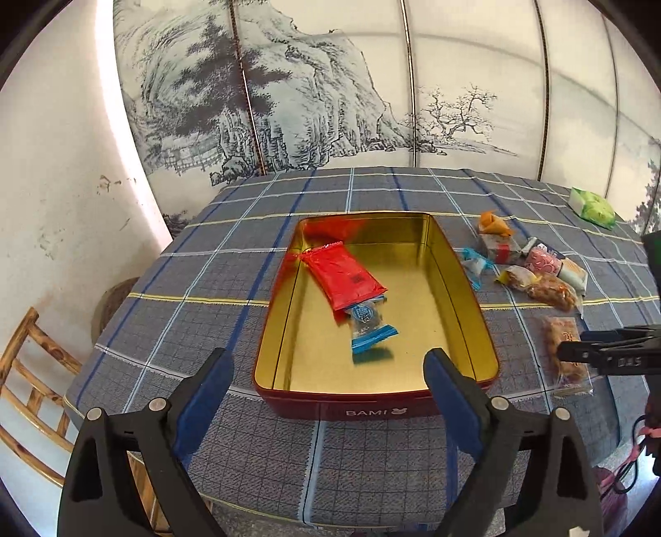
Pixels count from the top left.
The tin seen at (x=374, y=401) has a depth from the camera of 14.6 cm.
The red packet seen at (x=346, y=277) lies at roughly 28.3 cm from the camera.
Between the surface at (x=206, y=232) and the surface at (x=329, y=349), the object deeper in the scene is the surface at (x=206, y=232).
